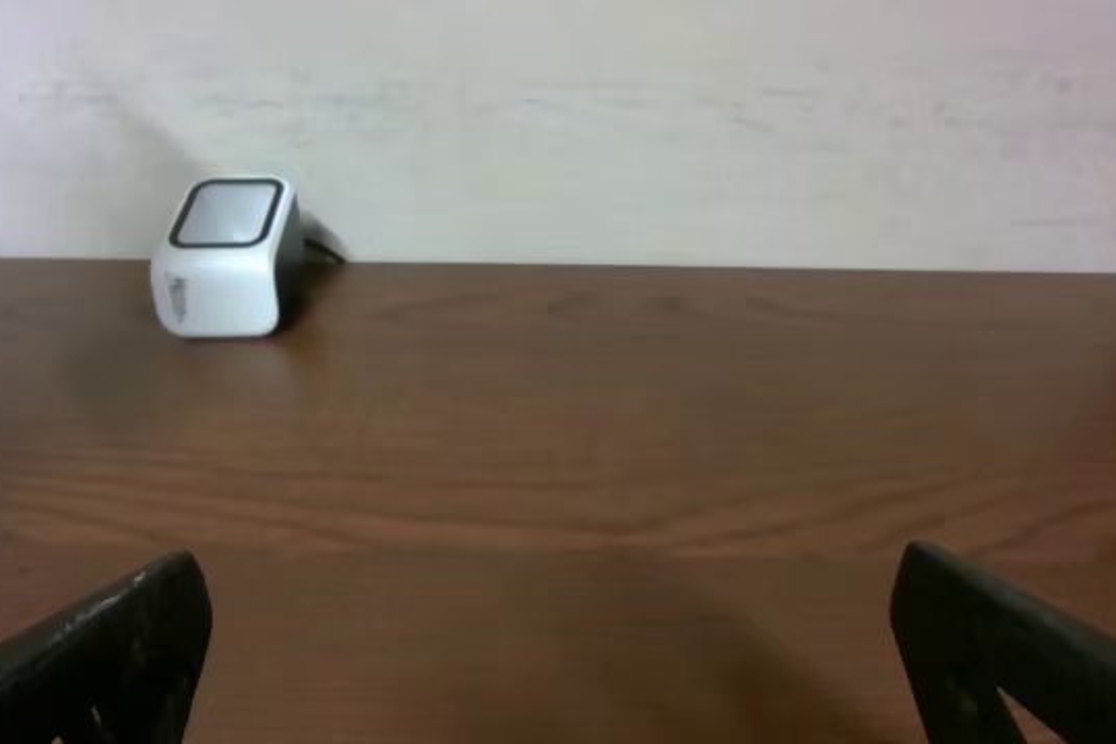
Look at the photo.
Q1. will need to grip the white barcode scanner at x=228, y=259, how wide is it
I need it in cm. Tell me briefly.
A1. In reality, the white barcode scanner at x=228, y=259 is 10.3 cm wide.

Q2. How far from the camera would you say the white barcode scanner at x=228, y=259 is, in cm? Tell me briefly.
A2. The white barcode scanner at x=228, y=259 appears at a camera distance of 45.8 cm.

